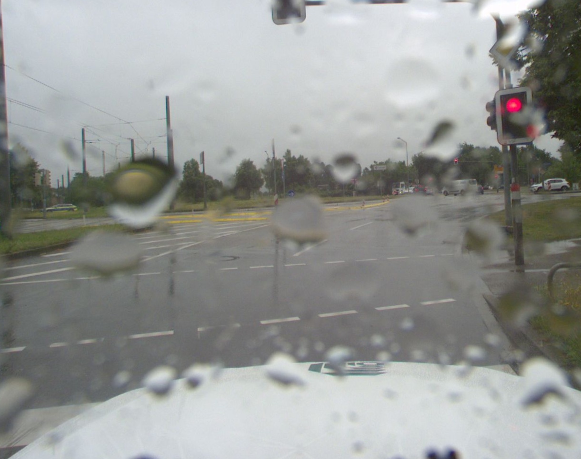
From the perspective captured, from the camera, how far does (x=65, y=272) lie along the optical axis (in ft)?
31.0

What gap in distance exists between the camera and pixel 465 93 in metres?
8.22

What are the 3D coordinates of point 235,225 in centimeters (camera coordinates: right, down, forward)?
(-217, -24, 1954)

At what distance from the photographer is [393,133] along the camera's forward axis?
44.0 m

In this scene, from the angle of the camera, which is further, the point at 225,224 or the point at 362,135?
the point at 362,135

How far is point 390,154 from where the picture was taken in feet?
145

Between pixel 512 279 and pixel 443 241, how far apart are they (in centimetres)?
535

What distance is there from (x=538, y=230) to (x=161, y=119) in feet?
97.1

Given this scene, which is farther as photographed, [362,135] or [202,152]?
[362,135]

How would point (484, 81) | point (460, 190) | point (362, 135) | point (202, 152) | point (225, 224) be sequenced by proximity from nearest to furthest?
point (484, 81) < point (225, 224) < point (202, 152) < point (362, 135) < point (460, 190)

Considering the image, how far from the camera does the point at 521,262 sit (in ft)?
26.7

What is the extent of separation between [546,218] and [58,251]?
15768mm

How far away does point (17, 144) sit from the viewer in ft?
255

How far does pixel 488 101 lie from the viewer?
816cm

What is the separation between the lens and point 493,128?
8.06m

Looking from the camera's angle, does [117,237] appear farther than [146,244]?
Yes

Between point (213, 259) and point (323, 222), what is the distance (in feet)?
31.7

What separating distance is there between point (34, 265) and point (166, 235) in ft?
19.6

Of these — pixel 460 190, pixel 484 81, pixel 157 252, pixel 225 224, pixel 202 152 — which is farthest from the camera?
pixel 460 190

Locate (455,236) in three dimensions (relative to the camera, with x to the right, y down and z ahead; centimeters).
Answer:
(492, 18, 1317)

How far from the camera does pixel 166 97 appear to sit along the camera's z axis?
35.5m

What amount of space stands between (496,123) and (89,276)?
7.79 m

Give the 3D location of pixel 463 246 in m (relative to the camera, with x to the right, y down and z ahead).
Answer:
(4.21, 0.39, 10.78)
